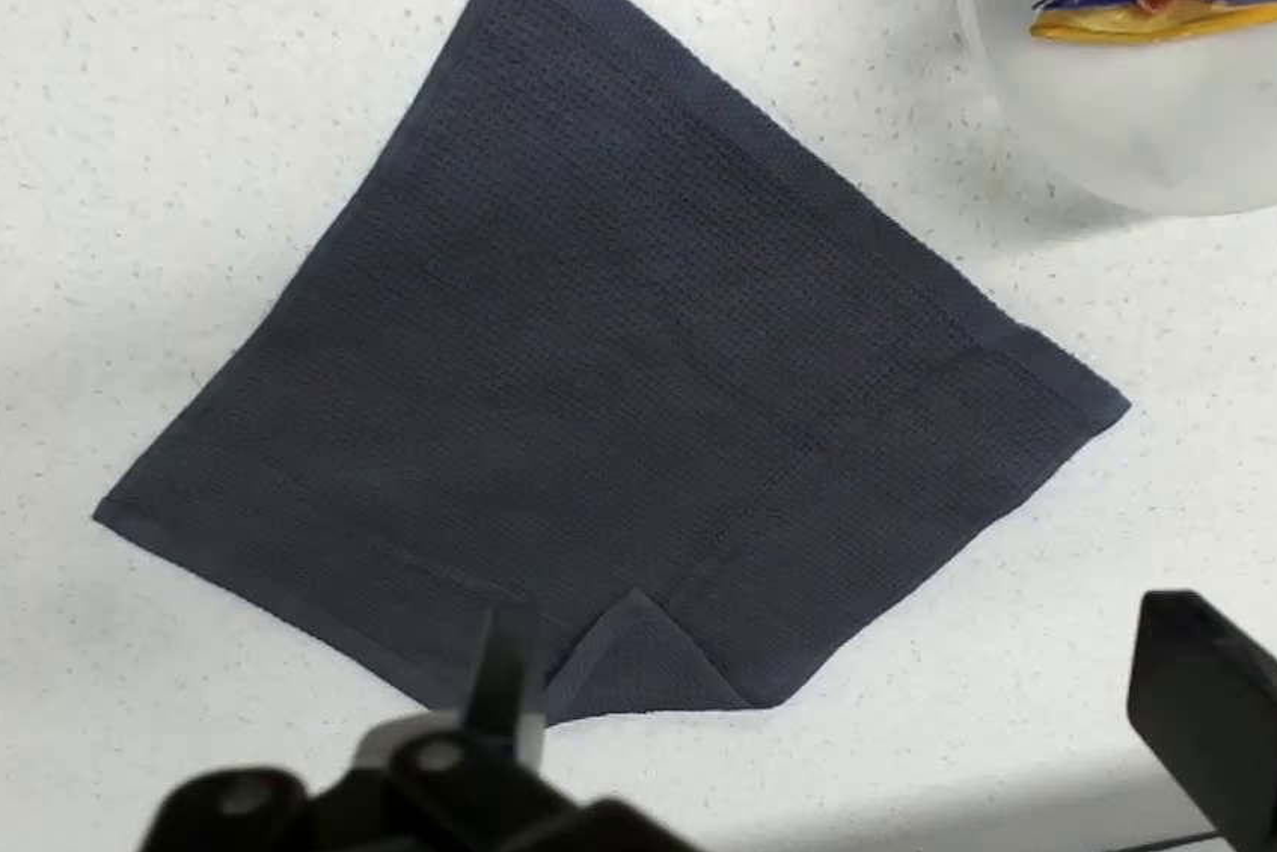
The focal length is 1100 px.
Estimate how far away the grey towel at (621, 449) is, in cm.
54.9
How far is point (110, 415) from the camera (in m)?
0.52
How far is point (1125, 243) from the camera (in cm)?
49.1
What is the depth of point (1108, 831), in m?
0.67
